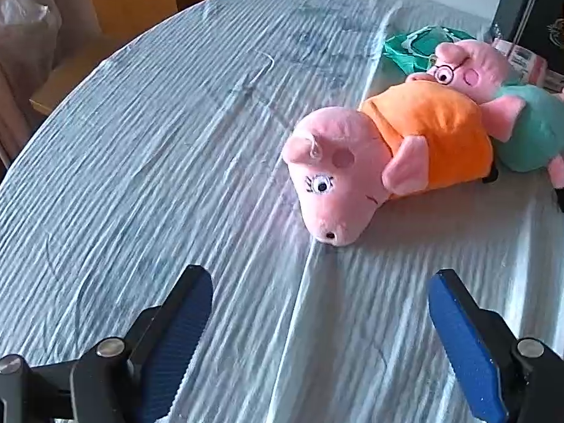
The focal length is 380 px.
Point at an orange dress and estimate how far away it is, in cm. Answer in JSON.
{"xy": [452, 133], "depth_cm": 30.0}
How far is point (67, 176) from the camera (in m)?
0.339
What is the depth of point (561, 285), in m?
0.293
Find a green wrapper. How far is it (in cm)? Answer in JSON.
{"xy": [411, 45], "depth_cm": 46.1}
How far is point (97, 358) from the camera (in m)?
0.068
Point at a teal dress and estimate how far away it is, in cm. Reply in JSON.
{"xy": [533, 128], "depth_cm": 33.3}
